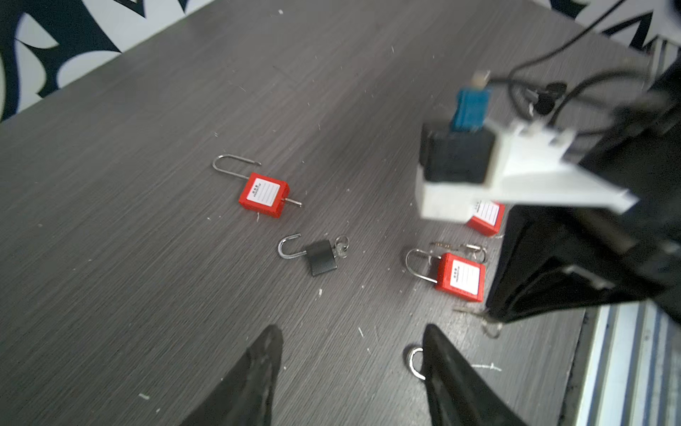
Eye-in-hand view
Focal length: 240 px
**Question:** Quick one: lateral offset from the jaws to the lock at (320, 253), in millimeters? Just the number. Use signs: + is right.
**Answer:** -29

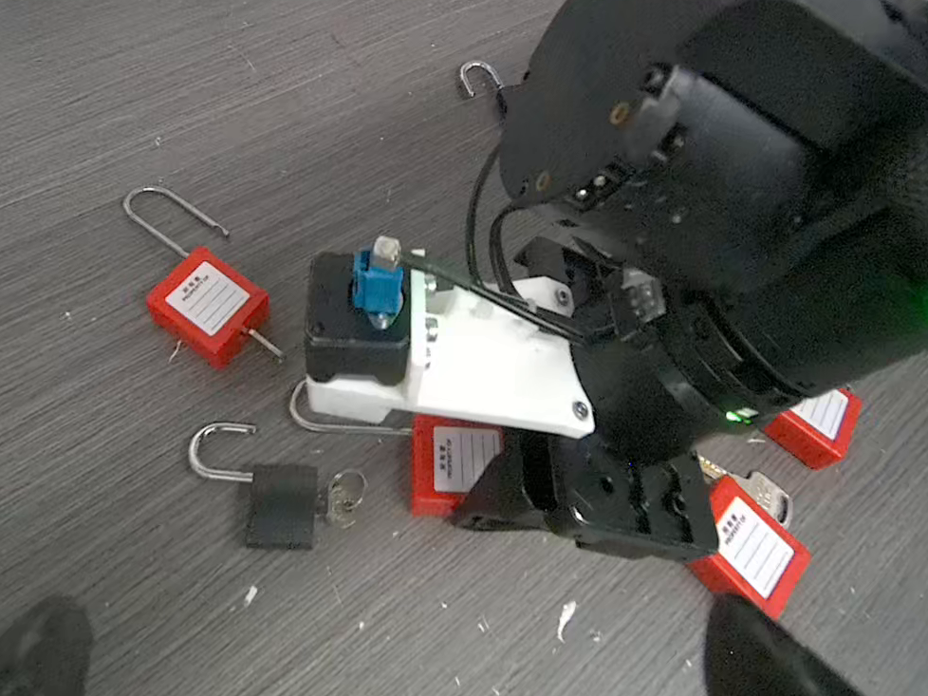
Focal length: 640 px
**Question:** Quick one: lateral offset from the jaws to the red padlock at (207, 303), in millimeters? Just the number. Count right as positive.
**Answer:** -83

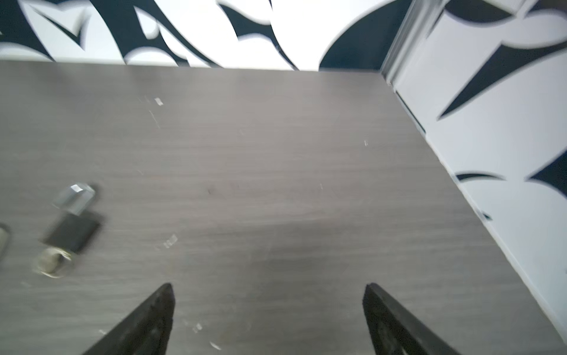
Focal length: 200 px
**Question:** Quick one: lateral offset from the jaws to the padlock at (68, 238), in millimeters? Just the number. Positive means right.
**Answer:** -176

